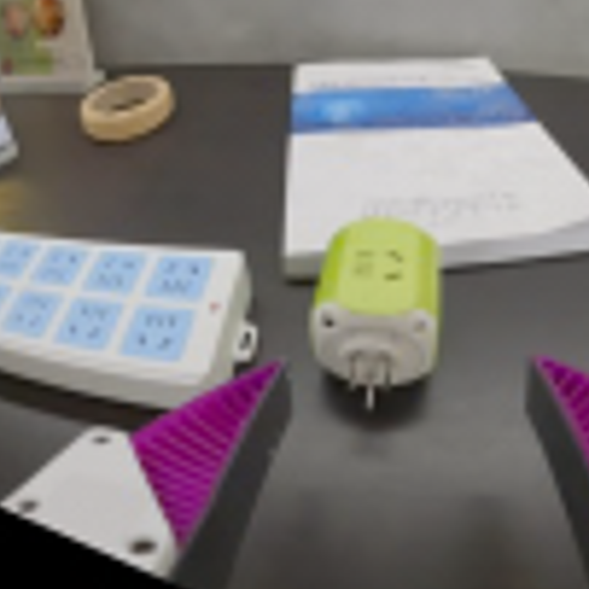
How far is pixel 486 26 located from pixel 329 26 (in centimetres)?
18.2

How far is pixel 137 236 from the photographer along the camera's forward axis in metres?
0.362

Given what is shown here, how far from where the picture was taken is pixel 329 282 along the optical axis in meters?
0.237

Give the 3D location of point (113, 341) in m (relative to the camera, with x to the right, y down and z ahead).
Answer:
(-0.093, 0.028, 0.251)

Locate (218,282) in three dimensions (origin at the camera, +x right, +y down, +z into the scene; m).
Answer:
(-0.041, -0.005, 0.275)

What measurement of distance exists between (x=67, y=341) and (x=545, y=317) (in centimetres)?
26.4

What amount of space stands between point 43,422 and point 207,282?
12.9cm

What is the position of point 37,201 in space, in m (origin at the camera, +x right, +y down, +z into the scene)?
(-0.231, -0.066, 0.407)

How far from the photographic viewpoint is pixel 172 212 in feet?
1.236

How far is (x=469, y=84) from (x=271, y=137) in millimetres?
203

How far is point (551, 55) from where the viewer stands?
48.7 cm

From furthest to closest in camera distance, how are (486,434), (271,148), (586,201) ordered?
(271,148) > (586,201) > (486,434)

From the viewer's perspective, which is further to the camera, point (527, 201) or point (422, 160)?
point (422, 160)

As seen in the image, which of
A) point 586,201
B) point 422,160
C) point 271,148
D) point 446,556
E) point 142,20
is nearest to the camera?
point 446,556

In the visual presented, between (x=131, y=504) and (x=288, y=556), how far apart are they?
0.445ft

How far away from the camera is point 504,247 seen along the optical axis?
301 millimetres

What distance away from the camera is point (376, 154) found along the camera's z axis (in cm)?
37.3

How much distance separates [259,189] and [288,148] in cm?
6.5

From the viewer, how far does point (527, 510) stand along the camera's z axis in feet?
0.648

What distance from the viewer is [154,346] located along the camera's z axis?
0.812 ft

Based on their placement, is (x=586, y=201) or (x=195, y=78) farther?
(x=195, y=78)

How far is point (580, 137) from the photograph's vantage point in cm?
40.1

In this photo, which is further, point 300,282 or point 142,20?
point 142,20
